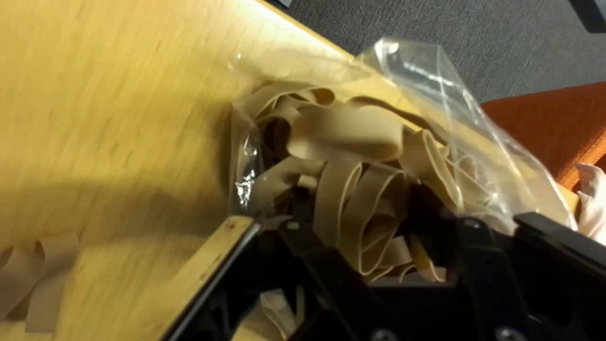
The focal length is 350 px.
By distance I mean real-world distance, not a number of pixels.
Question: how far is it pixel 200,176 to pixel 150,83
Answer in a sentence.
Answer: The Euclidean distance from pixel 200,176 to pixel 150,83 measures 0.052 metres.

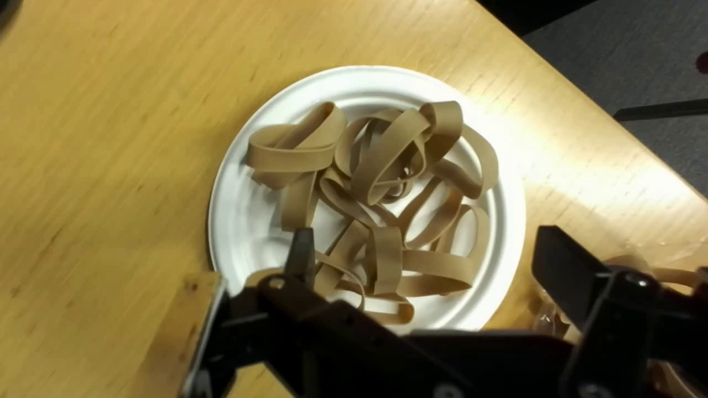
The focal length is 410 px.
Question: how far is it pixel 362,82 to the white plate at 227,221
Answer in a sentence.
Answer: The Euclidean distance from pixel 362,82 to the white plate at 227,221 measures 0.105 metres.

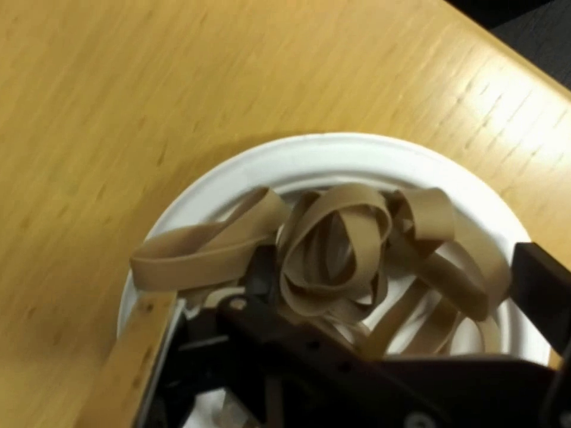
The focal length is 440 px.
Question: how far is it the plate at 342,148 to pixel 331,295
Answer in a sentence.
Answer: The Euclidean distance from the plate at 342,148 to pixel 331,295 measures 0.055 metres.

